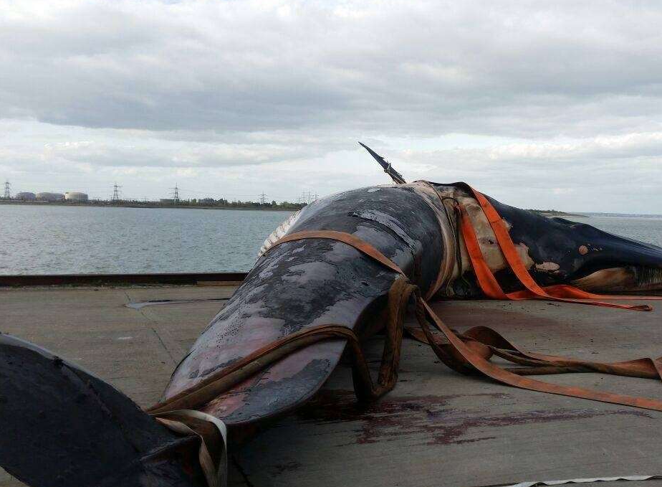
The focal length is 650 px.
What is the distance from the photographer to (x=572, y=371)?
148 inches

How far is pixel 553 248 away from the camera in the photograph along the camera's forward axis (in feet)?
22.5

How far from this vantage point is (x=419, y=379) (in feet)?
11.8

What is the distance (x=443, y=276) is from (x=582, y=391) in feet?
7.59

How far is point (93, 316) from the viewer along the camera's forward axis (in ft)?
17.6

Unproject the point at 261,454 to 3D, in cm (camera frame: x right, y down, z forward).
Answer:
(-27, 82, 252)

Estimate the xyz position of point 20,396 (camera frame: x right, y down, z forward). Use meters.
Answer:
(-0.74, 0.36, 1.55)

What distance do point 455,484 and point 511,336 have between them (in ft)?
8.96

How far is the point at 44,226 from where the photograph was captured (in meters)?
78.6

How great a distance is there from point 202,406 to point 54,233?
61.8m

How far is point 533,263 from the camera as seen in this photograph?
6.77 m

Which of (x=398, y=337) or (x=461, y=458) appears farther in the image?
(x=398, y=337)

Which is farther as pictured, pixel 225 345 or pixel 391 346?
pixel 391 346

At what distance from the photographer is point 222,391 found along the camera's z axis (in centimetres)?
228

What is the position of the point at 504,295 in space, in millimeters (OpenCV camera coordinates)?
(1784, 540, 6676)

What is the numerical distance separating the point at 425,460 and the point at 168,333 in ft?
9.14

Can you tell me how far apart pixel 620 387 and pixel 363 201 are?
6.70ft

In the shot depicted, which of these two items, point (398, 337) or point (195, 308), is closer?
point (398, 337)

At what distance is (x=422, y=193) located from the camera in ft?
18.7

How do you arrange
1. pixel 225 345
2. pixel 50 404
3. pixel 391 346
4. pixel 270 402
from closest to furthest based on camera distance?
pixel 50 404 < pixel 270 402 < pixel 225 345 < pixel 391 346

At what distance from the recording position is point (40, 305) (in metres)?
5.93

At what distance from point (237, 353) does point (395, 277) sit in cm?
118

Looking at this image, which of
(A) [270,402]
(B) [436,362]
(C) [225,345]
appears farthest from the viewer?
(B) [436,362]
